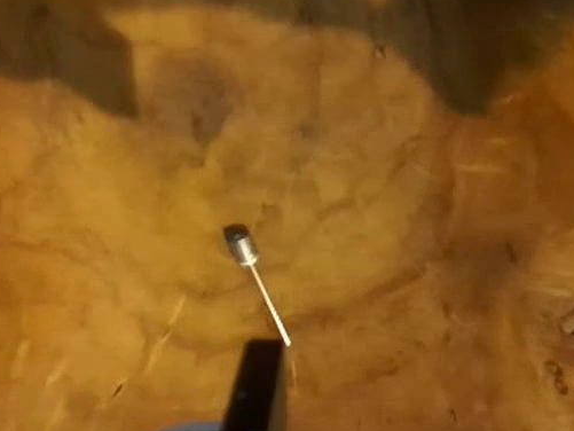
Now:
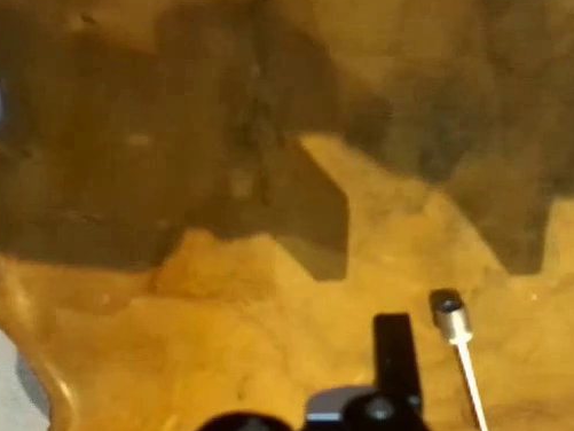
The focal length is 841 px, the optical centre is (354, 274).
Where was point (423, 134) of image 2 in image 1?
[192, 104]
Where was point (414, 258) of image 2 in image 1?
[204, 202]
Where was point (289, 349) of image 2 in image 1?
[117, 284]
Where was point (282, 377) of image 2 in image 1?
[115, 308]
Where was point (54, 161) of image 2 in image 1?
out of view
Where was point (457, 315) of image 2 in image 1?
[243, 242]
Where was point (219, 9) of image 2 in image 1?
[10, 22]
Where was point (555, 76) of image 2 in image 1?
[283, 50]
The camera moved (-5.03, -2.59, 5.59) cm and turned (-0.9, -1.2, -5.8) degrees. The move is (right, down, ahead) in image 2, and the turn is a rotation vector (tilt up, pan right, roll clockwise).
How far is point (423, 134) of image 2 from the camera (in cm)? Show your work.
In image 1: (192, 104)
Lens distortion: small
With the camera's turn undone = (192, 104) rotated by (0.9, 1.2, 5.8) degrees = (228, 76)
Parallax in x = 228 - 423 = -195 px
Pixels from centre = 228 - 354 = -126 px
Depth = (focal length · move right - pixels from centre · move ahead) / parallax = (841 · (-5.03) - (-126) · 5.59) / (-195) = (-4230.23 - (-704.34)) / (-195) = -3525.89 / (-195) = 18.1 cm
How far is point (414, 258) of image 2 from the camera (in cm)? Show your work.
In image 1: (204, 202)
Lens distortion: small
With the camera's turn undone = (204, 202) rotated by (0.9, 1.2, 5.8) degrees = (231, 175)
Parallax in x = 231 - 414 = -183 px
Pixels from centre = 231 - 354 = -123 px
Depth = (focal length · move right - pixels from centre · move ahead) / parallax = (841 · (-5.03) - (-123) · 5.59) / (-183) = (-4230.23 - (-687.57)) / (-183) = -3542.66 / (-183) = 19.4 cm
